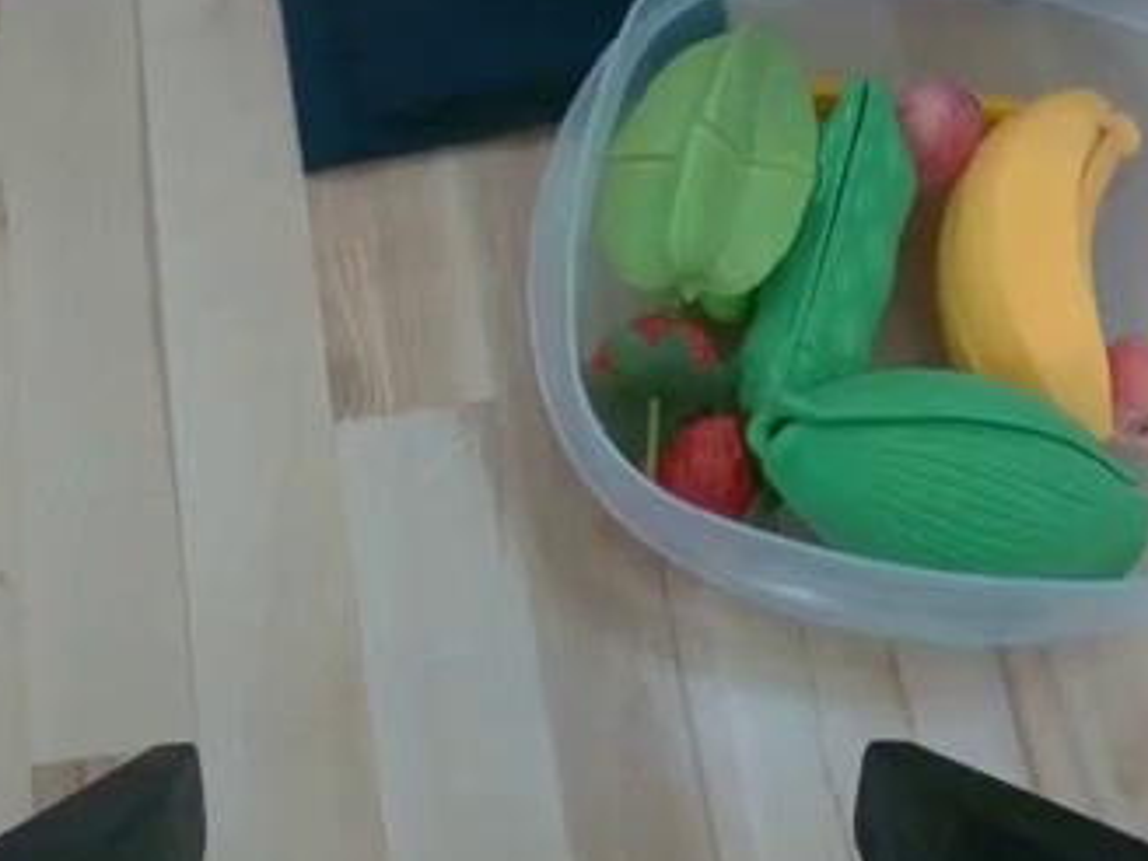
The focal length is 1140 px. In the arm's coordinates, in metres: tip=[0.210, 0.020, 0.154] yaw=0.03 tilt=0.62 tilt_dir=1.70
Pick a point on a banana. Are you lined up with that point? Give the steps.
Banana: at (1041, 225)
Spot straight below the gripper: (521, 851)
Error right in the picture ≈ 0.125 m
Error up in the picture ≈ 0.144 m
Picture right, in the arm's axes = (cos(yaw), sin(yaw)) = (cos(0.03), sin(0.03)) = (1.000, 0.030)
Picture up, in the arm's axes = (-sin(yaw), cos(yaw)) = (-0.030, 1.000)
Move = error right · picture right + error up · picture up = 0.125 · (1.000, 0.030) + 0.144 · (-0.030, 1.000) = (0.121, 0.148) m
New position = tip + move = (0.210, 0.020) + (0.121, 0.148) = (0.331, 0.168) m
Length of the move = √(0.121² + 0.148²) = 0.191 m
Lined up (within 0.02 m)? 0.191 ≥ 0.02, so no
